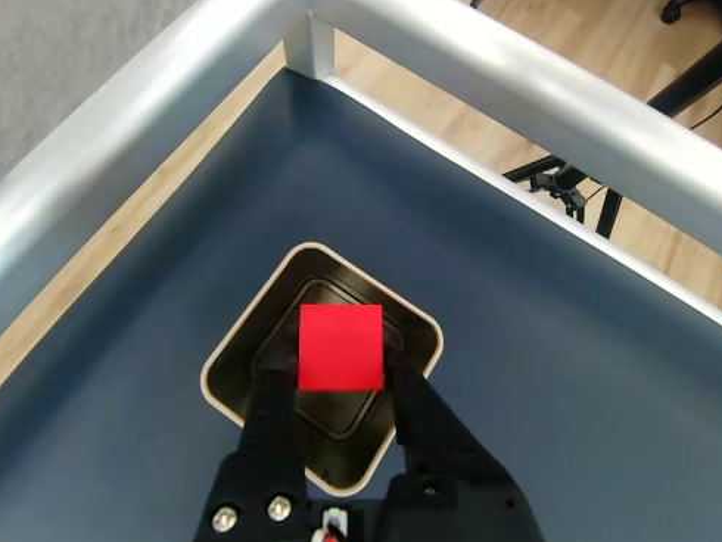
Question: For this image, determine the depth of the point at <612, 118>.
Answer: Depth: 15.9 centimetres.

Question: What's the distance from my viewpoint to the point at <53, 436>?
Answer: Estimated at 17.9 centimetres.

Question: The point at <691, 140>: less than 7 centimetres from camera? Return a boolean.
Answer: false

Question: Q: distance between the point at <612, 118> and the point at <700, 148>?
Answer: ~4.1 centimetres

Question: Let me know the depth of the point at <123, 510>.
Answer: About 17.6 centimetres.

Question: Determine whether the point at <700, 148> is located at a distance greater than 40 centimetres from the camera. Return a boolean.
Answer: false

